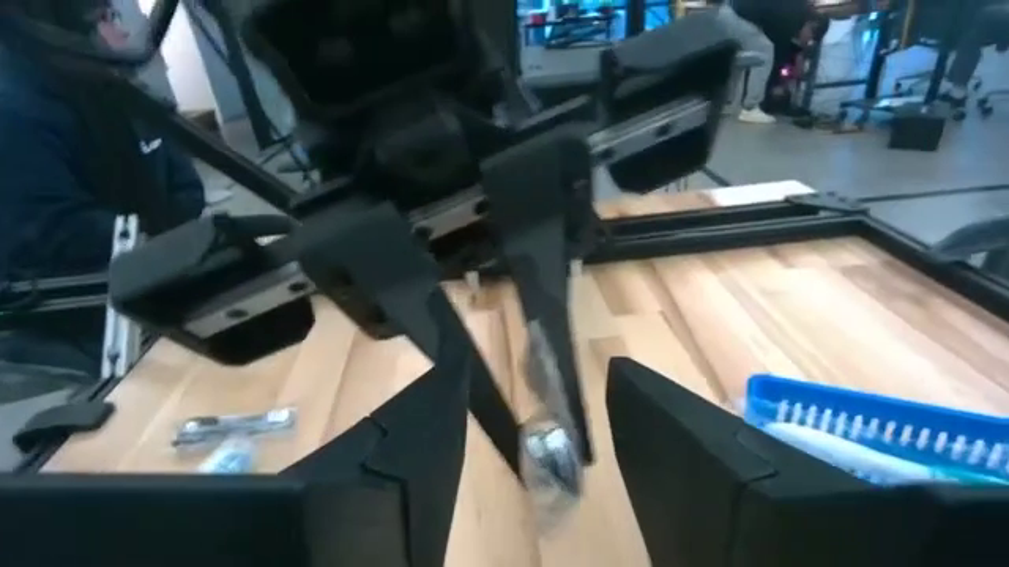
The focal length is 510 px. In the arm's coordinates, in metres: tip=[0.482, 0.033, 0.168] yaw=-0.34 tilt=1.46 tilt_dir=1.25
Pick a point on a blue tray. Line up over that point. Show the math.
Blue tray: pixel (937, 435)
Going straight down, the gripper lands at: (551, 406)
Offset right in the picture ≈ 0.196 m
Offset up in the picture ≈ 0.104 m (as if seen from straight overhead; perspective puts the point's pixel below the landing spot)
Picture right, in the arm's axes = (cos(yaw), sin(yaw)) = (cos(-0.34), sin(-0.34)) = (0.943, -0.333)
Picture up, in the arm's axes = (-sin(yaw), cos(yaw)) = (0.333, 0.943)
Move = offset right * picture right + offset up * picture up = 0.196 * (0.943, -0.333) + 0.104 * (0.333, 0.943) = (0.219, 0.033) m
New position = tip + move = (0.482, 0.033) + (0.219, 0.033) = (0.701, 0.066) m
Length of the move = sqrt(0.219^2 + 0.033^2) = 0.221 m
Already lined up (within 0.02 m)? 0.221 >= 0.02, so no
